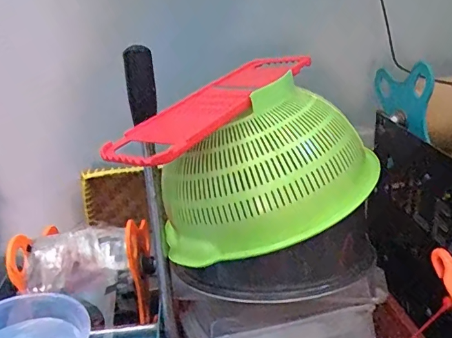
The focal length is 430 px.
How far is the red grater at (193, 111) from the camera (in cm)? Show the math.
Edge pixels: (118, 163), (305, 56)
Actual size ≈ 21.3 cm
Size in the image = √((305 − 118)² + (163 − 56)²) = 215 px
Depth = focal length × actual size / size in the image = 430 × 21.3 / 215 = 42.6 cm
